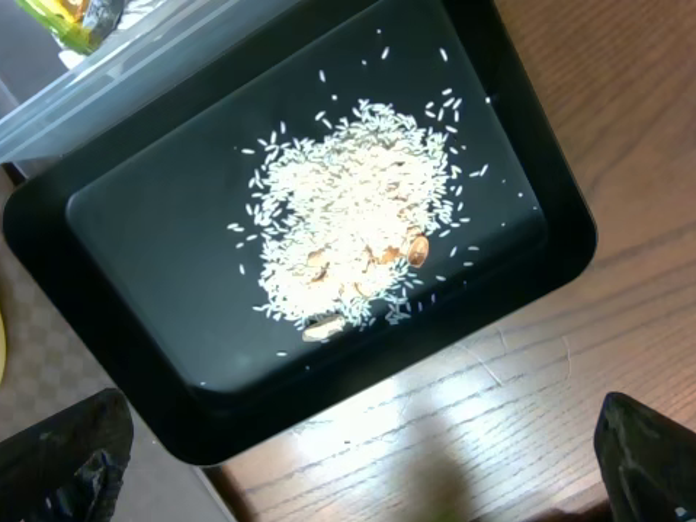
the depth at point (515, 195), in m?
0.274 m

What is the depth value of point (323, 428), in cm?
31.7 cm

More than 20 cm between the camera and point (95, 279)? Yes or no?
yes

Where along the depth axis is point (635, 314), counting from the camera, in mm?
294 mm

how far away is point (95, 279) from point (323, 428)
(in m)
0.172 m

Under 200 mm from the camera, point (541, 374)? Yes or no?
no

